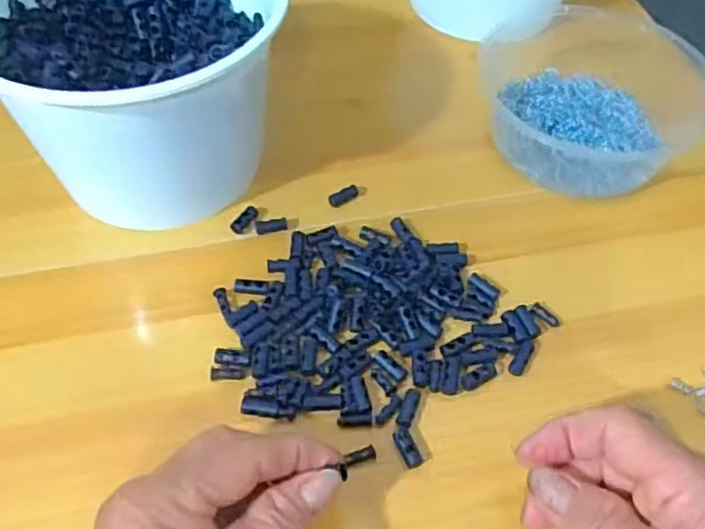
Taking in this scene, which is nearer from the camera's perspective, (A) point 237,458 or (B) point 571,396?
(A) point 237,458

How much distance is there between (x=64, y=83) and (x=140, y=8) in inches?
3.28

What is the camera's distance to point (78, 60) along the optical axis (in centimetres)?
35.0

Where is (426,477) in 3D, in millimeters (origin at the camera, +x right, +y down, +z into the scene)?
(34, 96, 306)

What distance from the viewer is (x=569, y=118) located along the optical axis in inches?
16.99

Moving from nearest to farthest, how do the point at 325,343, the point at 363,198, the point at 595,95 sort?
the point at 325,343 < the point at 363,198 < the point at 595,95

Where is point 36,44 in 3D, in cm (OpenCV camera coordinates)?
(-15.9, -11.1, 34.5)

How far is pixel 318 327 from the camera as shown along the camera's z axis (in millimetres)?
346

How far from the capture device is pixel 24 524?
297mm

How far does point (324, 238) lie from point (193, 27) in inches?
5.60

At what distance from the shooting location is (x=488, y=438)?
32.0 cm

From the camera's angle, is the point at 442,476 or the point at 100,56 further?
the point at 100,56

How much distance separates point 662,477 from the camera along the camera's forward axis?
0.811 feet

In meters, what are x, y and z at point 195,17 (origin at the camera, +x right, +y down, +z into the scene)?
(-0.090, -0.142, 0.393)

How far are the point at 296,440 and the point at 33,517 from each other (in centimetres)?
12.8

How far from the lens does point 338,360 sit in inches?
13.36

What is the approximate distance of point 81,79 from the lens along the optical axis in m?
0.346

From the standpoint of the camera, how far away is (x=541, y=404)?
0.331 m

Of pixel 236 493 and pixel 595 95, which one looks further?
pixel 595 95

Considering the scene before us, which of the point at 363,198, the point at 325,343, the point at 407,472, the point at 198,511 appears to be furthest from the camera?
the point at 363,198

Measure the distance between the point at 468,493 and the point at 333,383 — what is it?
0.081 metres

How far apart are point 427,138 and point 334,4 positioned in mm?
170

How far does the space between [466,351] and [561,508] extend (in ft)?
0.323
